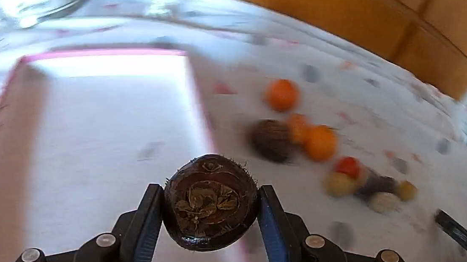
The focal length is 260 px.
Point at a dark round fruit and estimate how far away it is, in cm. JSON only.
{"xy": [210, 204], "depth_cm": 10.3}
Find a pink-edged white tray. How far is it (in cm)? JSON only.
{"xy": [88, 126], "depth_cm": 21.9}
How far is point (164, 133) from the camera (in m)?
0.235
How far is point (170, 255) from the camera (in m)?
0.164
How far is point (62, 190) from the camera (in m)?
0.175
